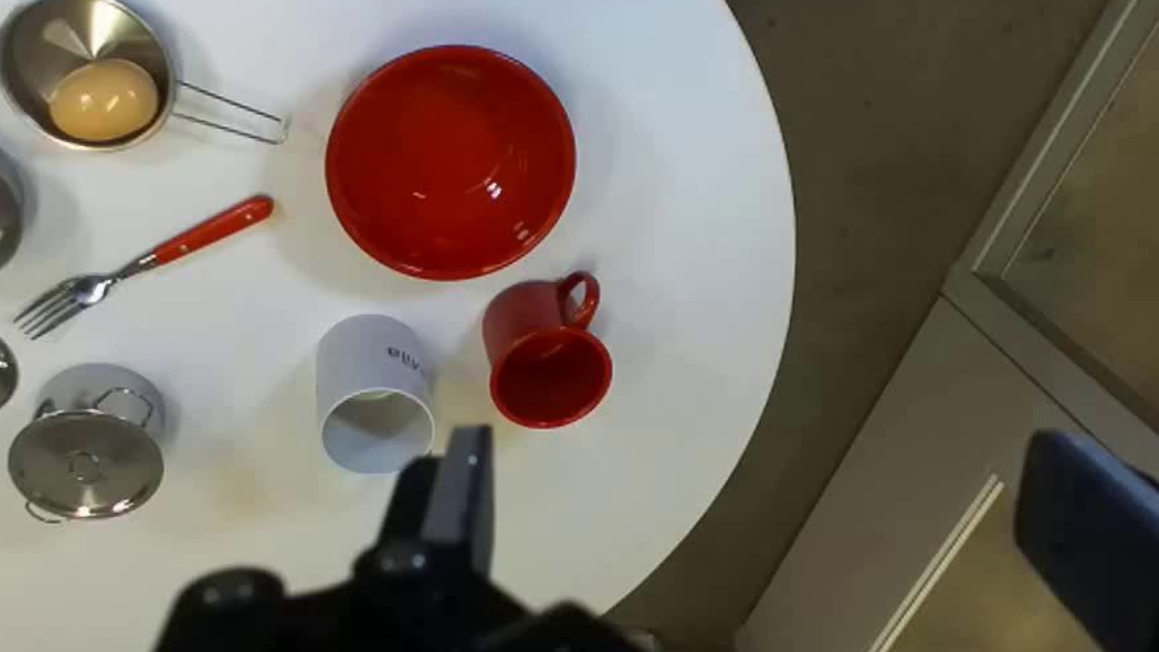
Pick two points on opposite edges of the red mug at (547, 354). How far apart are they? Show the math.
Physical span ≈ 11.2 cm
Opposite edges: (535, 282), (559, 426)
Span in the image = √((559 − 535)² + (426 − 282)²) = 146 px
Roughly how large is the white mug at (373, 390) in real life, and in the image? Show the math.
Physical span ≈ 11.9 cm
Opposite edges: (368, 314), (379, 473)
Span in the image = √((379 − 368)² + (473 − 314)²) = 159 px
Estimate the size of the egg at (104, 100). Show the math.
Physical span ≈ 6.7 cm
Opposite edges: (50, 116), (155, 86)
Span in the image = √((155 − 50)² + (116 − 86)²) = 109 px
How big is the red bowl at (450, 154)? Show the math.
Physical span ≈ 16.0 cm
Opposite edges: (326, 163), (574, 163)
Span in the image = 574 − 326 = 248 px
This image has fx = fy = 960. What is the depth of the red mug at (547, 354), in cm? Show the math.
Distance = focal length × physical span / span in the image = 960 × 11.2 / 146 = 73.6 cm
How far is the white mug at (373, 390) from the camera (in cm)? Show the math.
Distance = focal length × physical span / span in the image = 960 × 11.9 / 159 = 71.8 cm
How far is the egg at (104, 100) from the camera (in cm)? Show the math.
Distance = focal length × physical span / span in the image = 960 × 6.7 / 109 = 59.0 cm
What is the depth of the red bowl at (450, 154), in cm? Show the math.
Distance = focal length × physical span / span in the image = 960 × 16.0 / 248 = 61.9 cm
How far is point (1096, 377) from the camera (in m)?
1.167
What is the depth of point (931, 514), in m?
1.404
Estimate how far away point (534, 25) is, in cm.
63.4
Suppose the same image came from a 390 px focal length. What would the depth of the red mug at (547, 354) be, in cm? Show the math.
Distance = focal length × physical span / span in the image = 390 × 11.2 / 146 = 29.9 cm
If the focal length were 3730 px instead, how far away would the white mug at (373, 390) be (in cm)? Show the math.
Distance = focal length × physical span / span in the image = 3730 × 11.9 / 159 = 279.2 cm
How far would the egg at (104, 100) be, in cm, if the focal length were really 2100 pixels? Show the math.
Distance = focal length × physical span / span in the image = 2100 × 6.7 / 109 = 129.1 cm
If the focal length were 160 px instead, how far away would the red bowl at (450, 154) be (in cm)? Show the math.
Distance = focal length × physical span / span in the image = 160 × 16.0 / 248 = 10.3 cm
